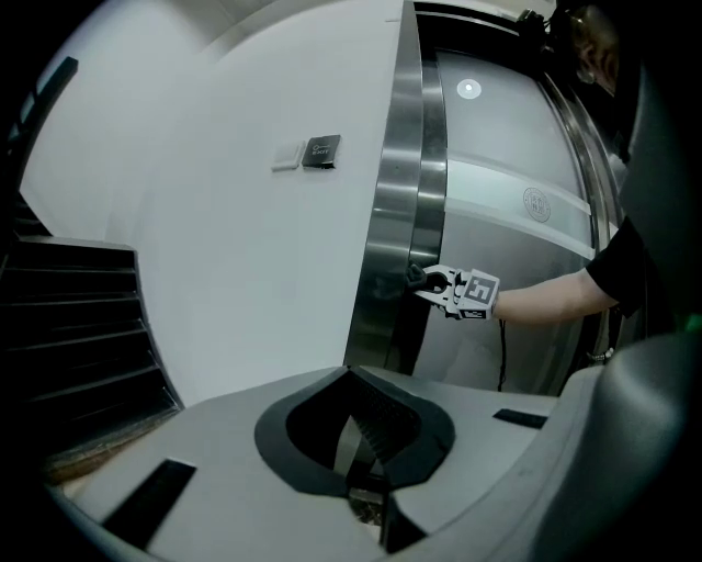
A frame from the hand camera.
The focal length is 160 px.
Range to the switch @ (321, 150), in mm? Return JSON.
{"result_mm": 327}
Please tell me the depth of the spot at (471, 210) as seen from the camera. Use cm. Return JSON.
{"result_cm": 40.3}
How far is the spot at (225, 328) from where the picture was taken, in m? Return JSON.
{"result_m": 0.402}
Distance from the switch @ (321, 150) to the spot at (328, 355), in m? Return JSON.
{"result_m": 0.451}
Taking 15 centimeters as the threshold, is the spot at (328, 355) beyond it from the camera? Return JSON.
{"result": true}
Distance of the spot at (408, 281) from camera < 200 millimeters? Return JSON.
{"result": false}
